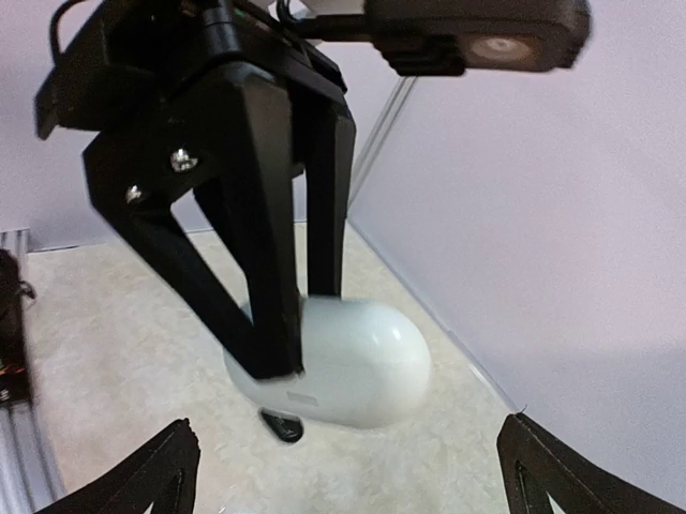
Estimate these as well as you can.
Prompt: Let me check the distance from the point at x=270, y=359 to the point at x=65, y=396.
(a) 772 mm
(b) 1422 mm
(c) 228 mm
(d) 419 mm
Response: d

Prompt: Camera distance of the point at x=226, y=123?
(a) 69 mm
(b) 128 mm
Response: a

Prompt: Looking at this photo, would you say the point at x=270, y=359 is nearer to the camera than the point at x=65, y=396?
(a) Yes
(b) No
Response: a

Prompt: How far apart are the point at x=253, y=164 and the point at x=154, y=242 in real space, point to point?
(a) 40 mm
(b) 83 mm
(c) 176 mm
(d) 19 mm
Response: a

